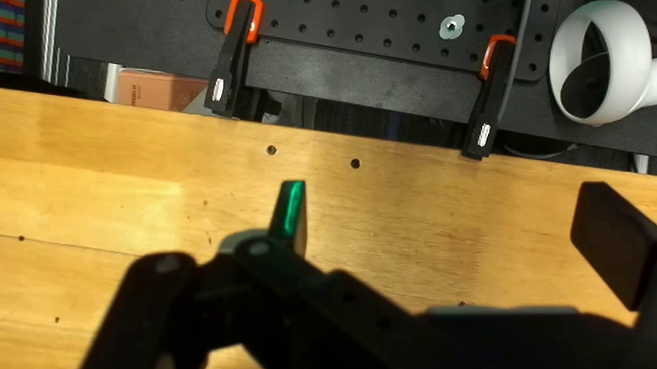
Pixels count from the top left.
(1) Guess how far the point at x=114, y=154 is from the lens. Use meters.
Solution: 0.508 m from the camera.
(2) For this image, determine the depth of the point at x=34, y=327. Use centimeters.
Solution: About 53.2 cm.
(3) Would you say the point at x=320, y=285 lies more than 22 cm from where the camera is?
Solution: No
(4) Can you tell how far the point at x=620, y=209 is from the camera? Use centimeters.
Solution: Close to 13.3 cm.
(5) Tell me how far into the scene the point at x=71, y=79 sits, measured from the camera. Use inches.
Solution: Looks like 50.0 in.
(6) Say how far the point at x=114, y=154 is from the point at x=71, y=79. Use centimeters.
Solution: Best guess: 90.4 cm.
